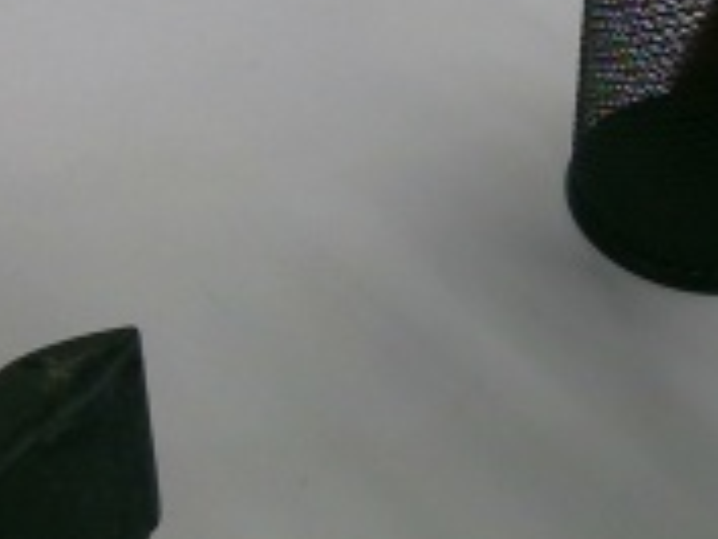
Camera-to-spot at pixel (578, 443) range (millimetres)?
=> approx. 207mm
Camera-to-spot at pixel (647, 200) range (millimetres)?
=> approx. 223mm
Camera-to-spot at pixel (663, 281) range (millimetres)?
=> approx. 235mm
